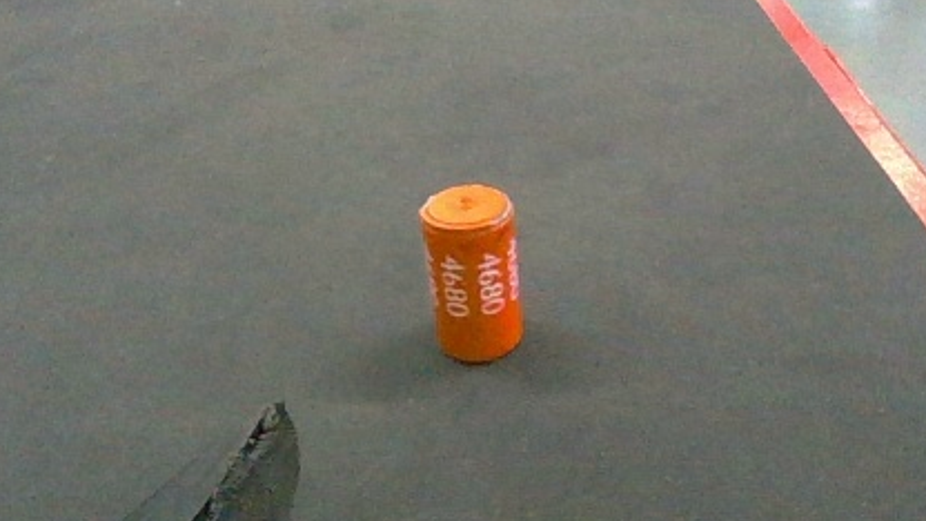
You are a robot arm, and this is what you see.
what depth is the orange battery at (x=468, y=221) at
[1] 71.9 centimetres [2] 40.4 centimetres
[2]

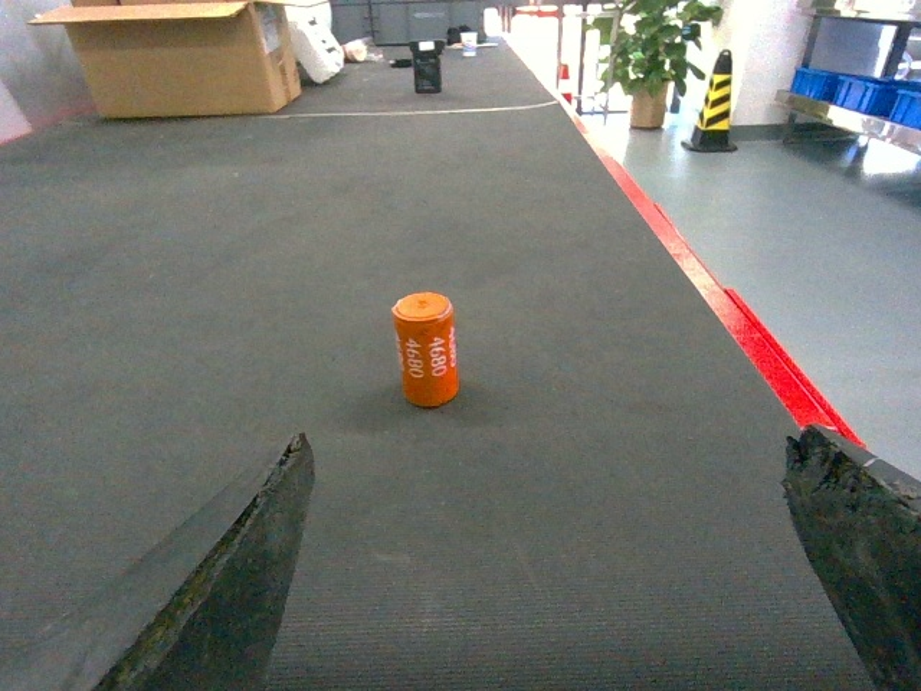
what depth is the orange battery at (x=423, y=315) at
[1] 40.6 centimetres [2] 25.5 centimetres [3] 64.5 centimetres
[1]

